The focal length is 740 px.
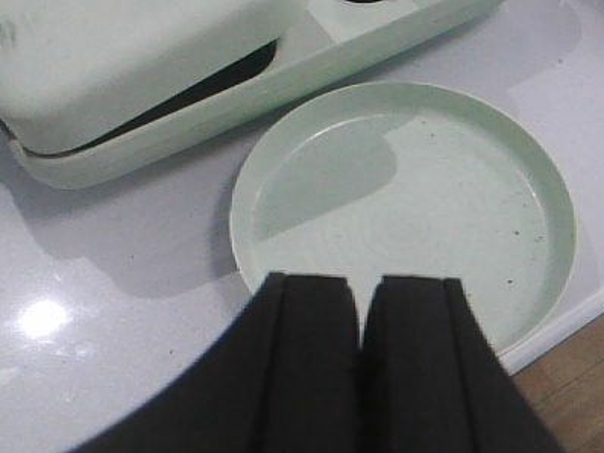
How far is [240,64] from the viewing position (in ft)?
1.33

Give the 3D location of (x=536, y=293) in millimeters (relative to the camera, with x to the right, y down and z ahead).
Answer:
(122, 35, 383)

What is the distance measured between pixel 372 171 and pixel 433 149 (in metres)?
0.04

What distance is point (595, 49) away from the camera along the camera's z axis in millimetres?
483

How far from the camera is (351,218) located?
1.360ft

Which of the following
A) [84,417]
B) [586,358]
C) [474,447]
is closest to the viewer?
[474,447]

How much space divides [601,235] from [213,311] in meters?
0.22

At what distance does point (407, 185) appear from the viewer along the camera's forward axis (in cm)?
42.5

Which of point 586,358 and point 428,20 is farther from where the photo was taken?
point 586,358

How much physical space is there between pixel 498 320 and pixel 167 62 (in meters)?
0.21

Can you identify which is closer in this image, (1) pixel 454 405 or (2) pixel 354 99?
(1) pixel 454 405

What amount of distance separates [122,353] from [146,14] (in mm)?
167

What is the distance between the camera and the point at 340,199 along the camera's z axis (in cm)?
42.2

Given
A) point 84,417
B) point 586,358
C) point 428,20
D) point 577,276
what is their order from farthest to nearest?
point 586,358 > point 428,20 > point 577,276 > point 84,417

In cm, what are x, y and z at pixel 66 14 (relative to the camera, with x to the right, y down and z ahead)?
(-11.4, -10.3, 36.7)

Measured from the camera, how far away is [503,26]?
49.7 cm

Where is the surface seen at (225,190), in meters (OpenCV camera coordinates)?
(-0.044, -0.021, 0.433)

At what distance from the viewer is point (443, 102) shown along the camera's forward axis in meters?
0.44

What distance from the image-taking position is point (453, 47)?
488 mm

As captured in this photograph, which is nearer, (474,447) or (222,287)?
(474,447)

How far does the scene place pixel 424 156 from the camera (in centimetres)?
43.5

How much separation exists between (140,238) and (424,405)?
1.150 feet

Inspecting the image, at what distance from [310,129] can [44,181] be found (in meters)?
0.15
